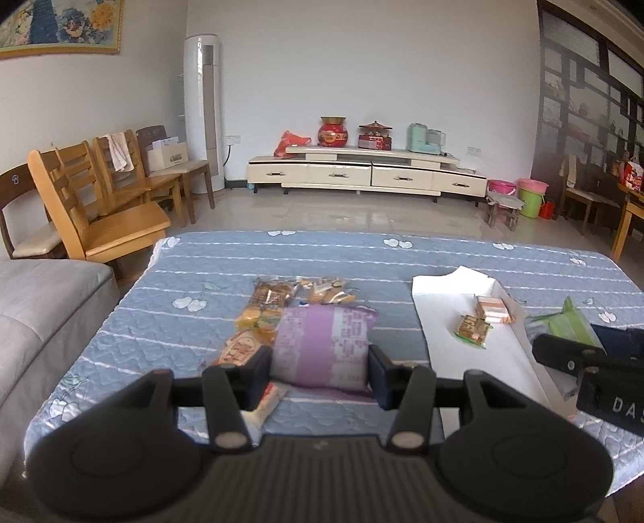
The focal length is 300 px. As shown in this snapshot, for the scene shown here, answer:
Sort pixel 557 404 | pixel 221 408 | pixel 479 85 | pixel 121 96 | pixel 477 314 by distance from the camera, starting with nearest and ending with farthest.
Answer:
pixel 221 408 → pixel 557 404 → pixel 477 314 → pixel 121 96 → pixel 479 85

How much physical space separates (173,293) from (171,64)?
264.3cm

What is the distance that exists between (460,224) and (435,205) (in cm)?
43.2

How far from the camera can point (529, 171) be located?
242.2 cm

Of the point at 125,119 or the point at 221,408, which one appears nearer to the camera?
the point at 221,408

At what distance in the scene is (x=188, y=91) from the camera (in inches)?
81.47

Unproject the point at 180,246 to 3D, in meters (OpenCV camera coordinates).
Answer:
(-0.330, -0.095, 0.653)

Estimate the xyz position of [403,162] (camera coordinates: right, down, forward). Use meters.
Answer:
(0.729, -1.107, 2.485)

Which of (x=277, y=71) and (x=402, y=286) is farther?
(x=277, y=71)

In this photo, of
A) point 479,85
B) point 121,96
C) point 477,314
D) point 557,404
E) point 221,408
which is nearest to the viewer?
point 221,408

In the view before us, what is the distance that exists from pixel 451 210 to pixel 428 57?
1459 mm

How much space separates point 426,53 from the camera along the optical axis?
6.488 feet

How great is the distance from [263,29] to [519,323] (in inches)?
116.89

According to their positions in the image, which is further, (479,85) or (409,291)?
(479,85)

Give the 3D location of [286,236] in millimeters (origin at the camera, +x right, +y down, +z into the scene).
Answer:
(-81, -114, 684)

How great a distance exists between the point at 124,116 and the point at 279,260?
2063 millimetres

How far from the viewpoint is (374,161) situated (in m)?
2.485

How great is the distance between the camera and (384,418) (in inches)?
11.74

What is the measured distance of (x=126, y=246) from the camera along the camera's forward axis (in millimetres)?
860

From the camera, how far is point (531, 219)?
7.814ft

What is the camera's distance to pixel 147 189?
5.020ft

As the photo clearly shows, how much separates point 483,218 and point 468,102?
1.122 m

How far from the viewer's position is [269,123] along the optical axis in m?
2.496
